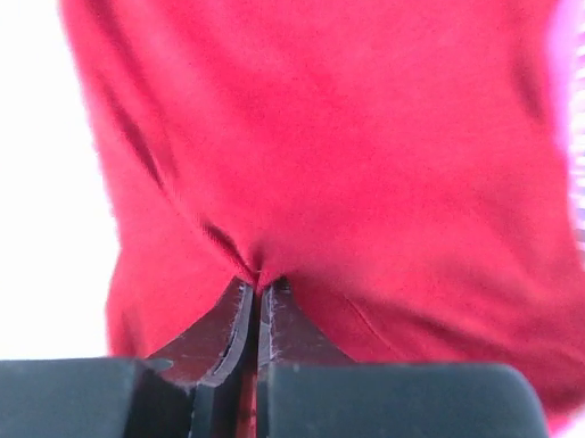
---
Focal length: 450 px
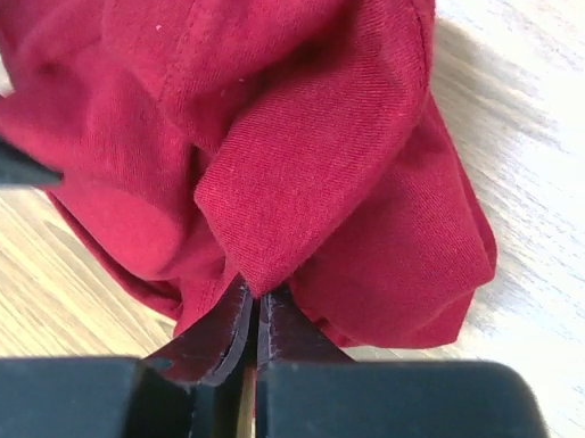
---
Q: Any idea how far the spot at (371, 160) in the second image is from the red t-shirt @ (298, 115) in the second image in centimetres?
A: 2.1
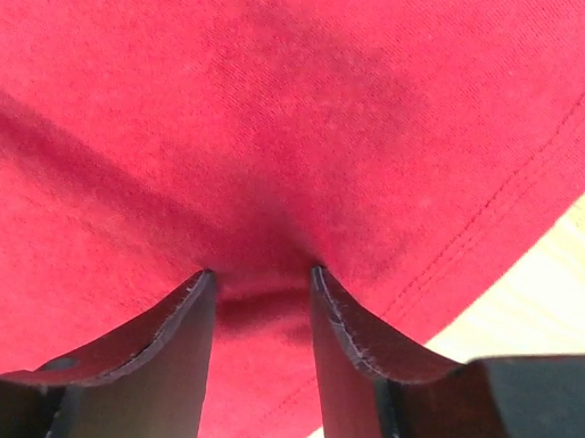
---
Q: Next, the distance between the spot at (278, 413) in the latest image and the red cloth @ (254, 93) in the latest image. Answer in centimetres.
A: 12.7
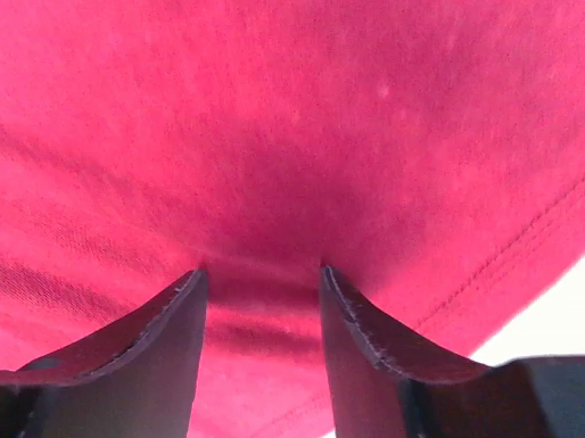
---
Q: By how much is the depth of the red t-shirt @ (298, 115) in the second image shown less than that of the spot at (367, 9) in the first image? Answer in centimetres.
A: 6.2
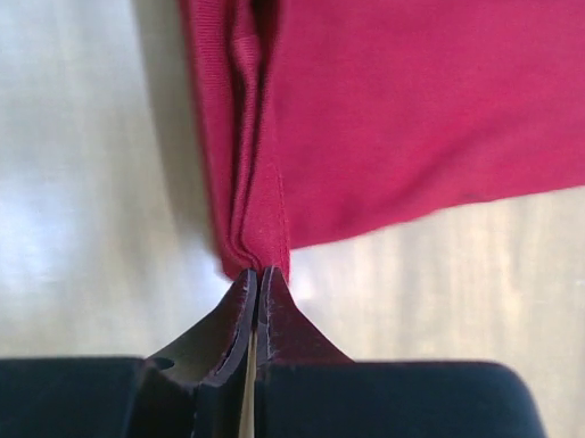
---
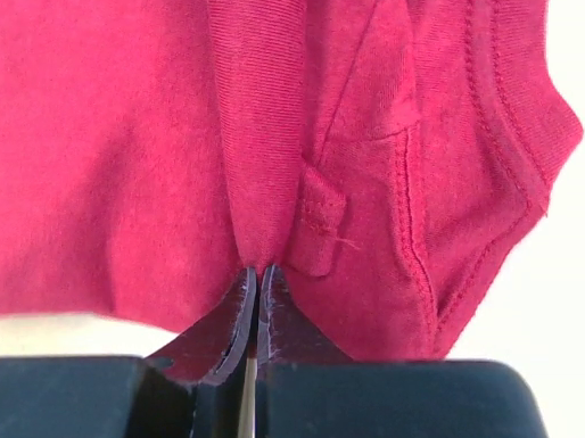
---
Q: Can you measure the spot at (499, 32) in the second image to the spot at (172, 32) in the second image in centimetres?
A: 12.2
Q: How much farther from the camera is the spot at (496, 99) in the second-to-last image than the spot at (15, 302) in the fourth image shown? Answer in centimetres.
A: 6.4
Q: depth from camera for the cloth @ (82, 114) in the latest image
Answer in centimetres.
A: 15.0
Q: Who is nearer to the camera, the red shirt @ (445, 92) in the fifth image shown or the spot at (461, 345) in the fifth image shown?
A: red shirt @ (445, 92) in the fifth image shown
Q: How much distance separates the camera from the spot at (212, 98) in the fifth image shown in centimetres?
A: 17.5
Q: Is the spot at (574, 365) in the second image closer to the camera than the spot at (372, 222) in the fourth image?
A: no
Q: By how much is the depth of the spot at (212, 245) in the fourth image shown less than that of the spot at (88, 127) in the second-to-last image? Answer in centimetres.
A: 3.2
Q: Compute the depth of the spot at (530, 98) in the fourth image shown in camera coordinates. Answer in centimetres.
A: 11.1
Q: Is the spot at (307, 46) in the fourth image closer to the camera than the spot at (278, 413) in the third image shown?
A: yes
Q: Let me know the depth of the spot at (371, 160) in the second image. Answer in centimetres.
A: 10.8
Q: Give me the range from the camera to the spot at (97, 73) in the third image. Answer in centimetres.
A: 11.3
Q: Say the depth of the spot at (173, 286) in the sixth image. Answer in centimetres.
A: 15.3
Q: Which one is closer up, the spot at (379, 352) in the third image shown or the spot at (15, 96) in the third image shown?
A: spot at (379, 352) in the third image shown
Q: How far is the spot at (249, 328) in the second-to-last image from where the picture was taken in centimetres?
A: 9.5
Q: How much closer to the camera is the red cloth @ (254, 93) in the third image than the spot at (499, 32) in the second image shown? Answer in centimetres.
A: 4.4
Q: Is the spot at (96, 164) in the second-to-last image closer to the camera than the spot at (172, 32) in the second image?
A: no
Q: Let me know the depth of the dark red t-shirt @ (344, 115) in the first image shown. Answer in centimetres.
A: 17.5
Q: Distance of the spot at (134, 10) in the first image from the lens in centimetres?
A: 16.8
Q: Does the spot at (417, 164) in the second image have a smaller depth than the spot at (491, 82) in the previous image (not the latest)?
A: yes
